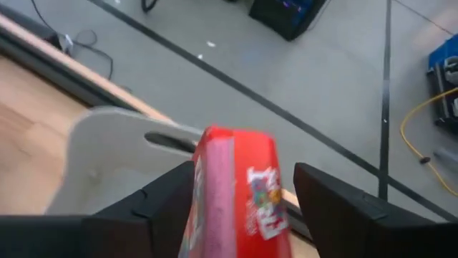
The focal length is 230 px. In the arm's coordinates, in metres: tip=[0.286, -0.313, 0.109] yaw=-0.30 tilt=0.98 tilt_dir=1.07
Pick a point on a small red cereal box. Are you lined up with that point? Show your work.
Small red cereal box: at (236, 186)
Where the gripper would land if it went straight down: (249, 169)
Error right in the image ≈ -0.007 m
Error up in the image ≈ -0.010 m
Image right, in the arm's axes = (cos(yaw), sin(yaw)) = (cos(-0.30), sin(-0.30)) = (0.955, -0.296)
Image up, in the arm's axes = (-sin(yaw), cos(yaw)) = (0.296, 0.955)
Move = error right × image right + error up × image up = -0.007 × (0.955, -0.296) + (-0.010) × (0.296, 0.955) = (-0.010, -0.007) m
Goal = tip + move = (0.286, -0.313) + (-0.010, -0.007) = (0.276, -0.320) m
Distance to move = √((-0.010)² + (-0.007)²) = 0.012 m
Lined up (within 0.02 m)? 0.012 < 0.02, so yes
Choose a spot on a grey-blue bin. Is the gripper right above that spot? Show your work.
Grey-blue bin: at (107, 140)
Where the gripper would land if it went straight down: (249, 169)
Error right in the image ≈ -0.082 m
Error up in the image ≈ 0.044 m
Image right, in the arm's axes = (cos(yaw), sin(yaw)) = (cos(-0.30), sin(-0.30)) = (0.955, -0.296)
Image up, in the arm's axes = (-sin(yaw), cos(yaw)) = (0.296, 0.955)
Move = error right × image right + error up × image up = -0.082 × (0.955, -0.296) + 0.044 × (0.296, 0.955) = (-0.065, 0.066) m
Goal = tip + move = (0.286, -0.313) + (-0.065, 0.066) = (0.221, -0.247) m
Distance to move = √((-0.065)² + 0.066²) = 0.093 m
Lined up (within 0.02 m)? 0.093 ≥ 0.02, so no
